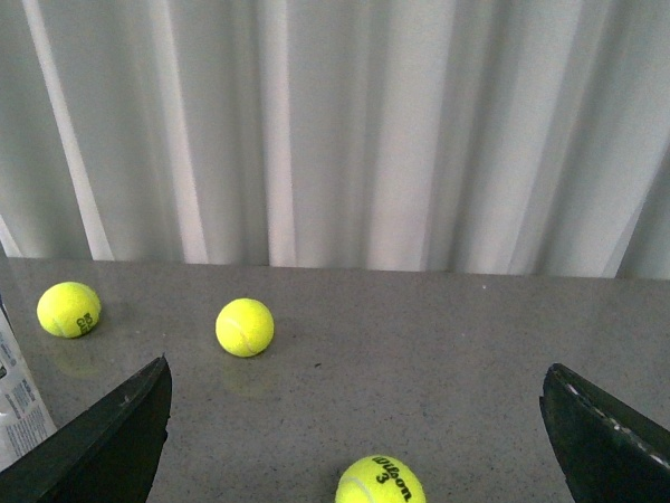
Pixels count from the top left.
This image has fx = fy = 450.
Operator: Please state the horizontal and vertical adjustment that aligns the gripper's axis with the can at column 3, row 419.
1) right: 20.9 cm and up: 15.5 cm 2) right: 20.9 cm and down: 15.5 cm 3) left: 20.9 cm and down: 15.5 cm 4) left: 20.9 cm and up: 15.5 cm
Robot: 3
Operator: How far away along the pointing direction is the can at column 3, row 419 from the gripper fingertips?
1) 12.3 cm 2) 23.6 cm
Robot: 1
